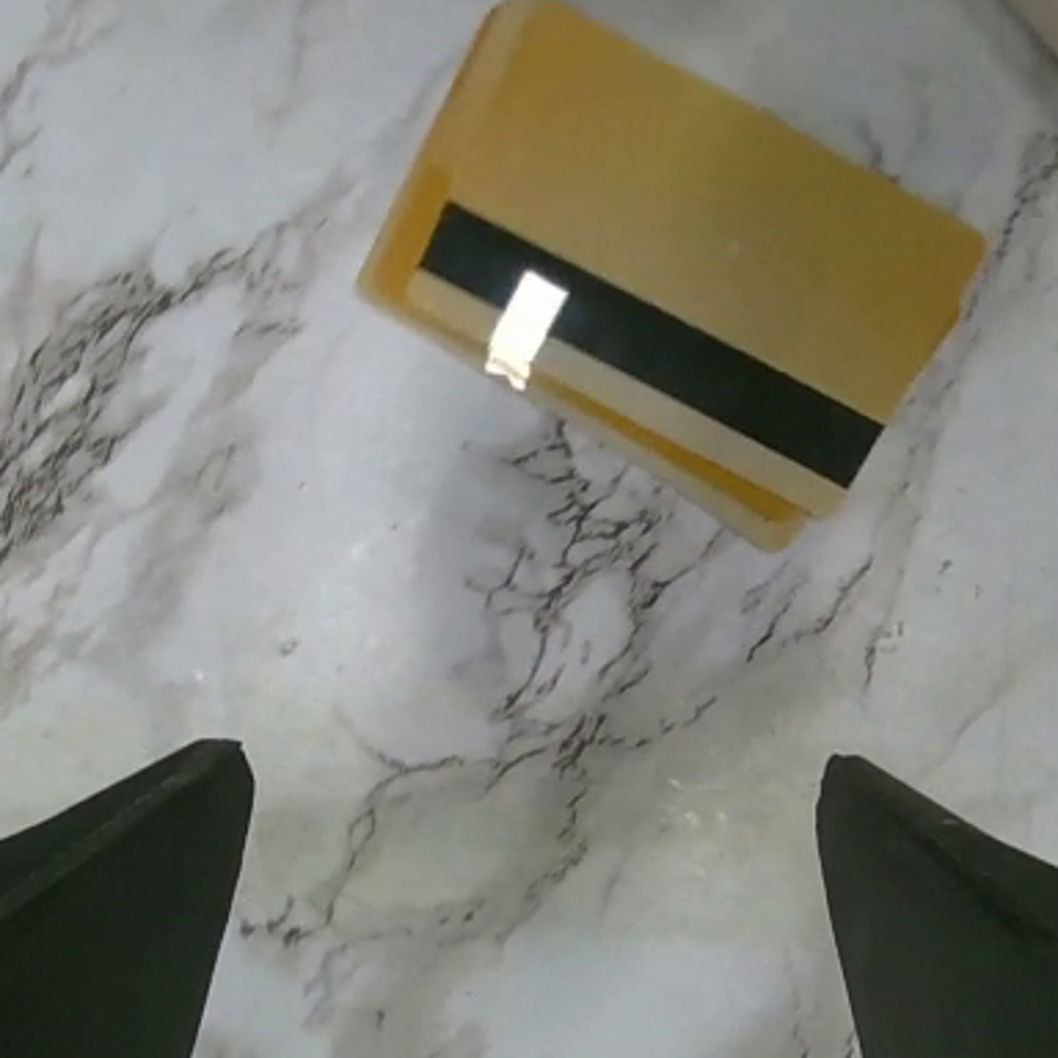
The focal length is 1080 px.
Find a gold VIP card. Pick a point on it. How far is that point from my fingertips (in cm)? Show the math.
Where the fingertips would meet: pixel (523, 786), depth ≈ 14.9 cm
Gold VIP card: pixel (632, 243), depth ≈ 18.5 cm
Forward = object depth - fingertip depth = 18.5 - 14.9 = 3.6 cm
Right of the fingertips ≈ 1.7 cm
Down from the fingertips ≈ -8.8 cm
Total distance = sqrt(forward^2 + right^2 + down^2) = sqrt(3.6^2 + 1.7^2 + (-8.8)^2) = 9.7 cm
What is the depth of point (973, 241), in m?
0.180
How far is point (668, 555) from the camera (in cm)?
20.2
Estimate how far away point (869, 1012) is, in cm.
12.6
